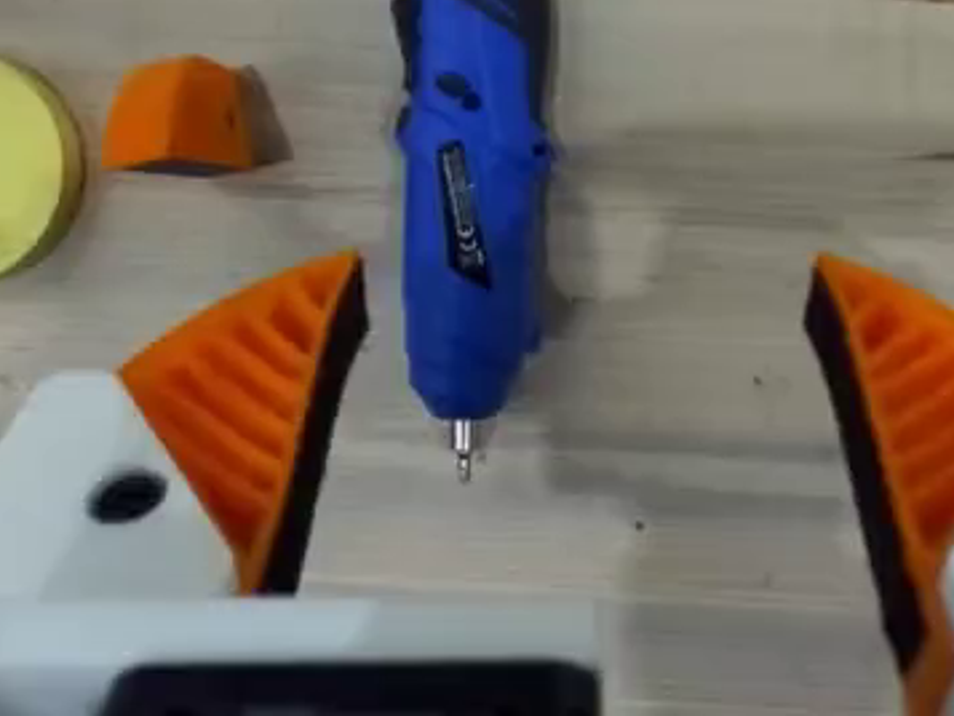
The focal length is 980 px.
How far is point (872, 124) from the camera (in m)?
0.378
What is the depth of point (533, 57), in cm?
34.6
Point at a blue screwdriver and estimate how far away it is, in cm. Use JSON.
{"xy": [471, 17], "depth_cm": 33.8}
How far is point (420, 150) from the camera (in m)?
0.338
